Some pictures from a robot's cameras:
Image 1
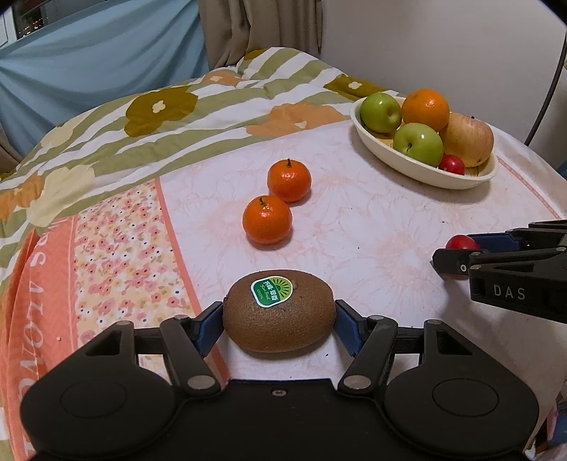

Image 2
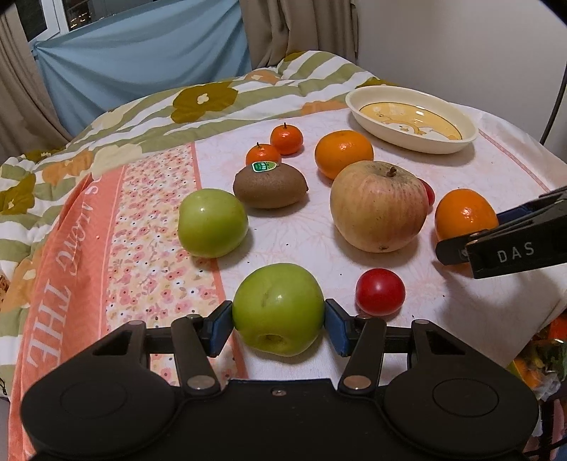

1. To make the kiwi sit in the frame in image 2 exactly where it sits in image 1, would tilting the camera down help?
No.
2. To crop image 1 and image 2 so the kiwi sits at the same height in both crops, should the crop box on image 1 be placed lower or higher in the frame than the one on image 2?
Lower.
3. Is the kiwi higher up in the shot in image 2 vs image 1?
Yes.
